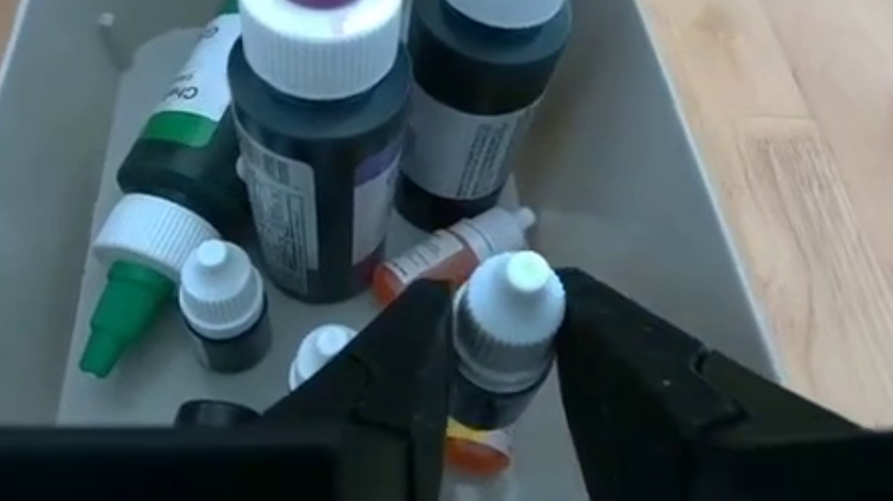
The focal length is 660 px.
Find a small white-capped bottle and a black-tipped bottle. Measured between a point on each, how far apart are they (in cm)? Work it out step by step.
Small white-capped bottle: at (223, 291), depth: about 13.5 cm
Black-tipped bottle: at (491, 9), depth: about 12.5 cm
Difference across the image: about 7.8 cm
Depth difference = 13.5 - 12.5 = 1.0 cm
Distance = sqrt(difference across the image^2 + depth difference^2) = sqrt(7.8^2 + 1.0^2) = 7.9 cm
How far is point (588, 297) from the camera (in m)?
0.09
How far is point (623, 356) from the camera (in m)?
0.07
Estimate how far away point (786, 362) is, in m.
0.20
